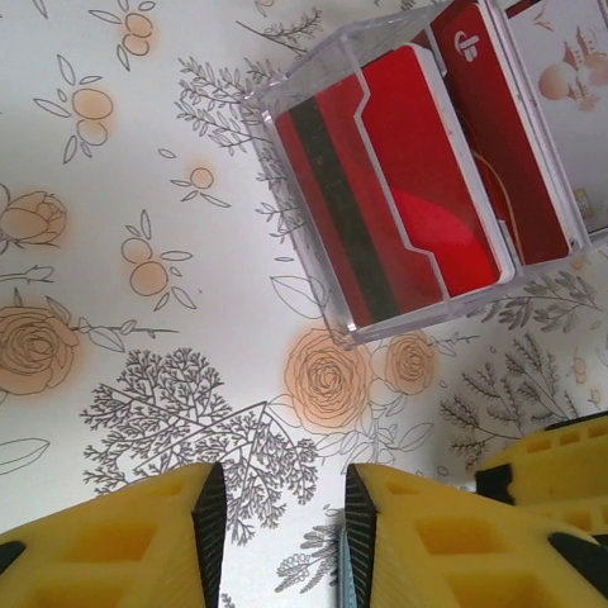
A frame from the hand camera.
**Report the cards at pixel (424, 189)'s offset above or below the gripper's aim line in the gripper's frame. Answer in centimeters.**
Go 3.4 cm up.

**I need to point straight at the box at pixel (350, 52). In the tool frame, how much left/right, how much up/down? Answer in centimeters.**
It's 2.3 cm right and 7.6 cm up.

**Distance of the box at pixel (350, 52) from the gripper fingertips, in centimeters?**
Something like 14.3 cm.

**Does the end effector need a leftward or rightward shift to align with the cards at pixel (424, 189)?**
Confirmed: right.

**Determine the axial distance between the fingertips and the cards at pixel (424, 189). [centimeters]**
I'd say 9.9 cm.

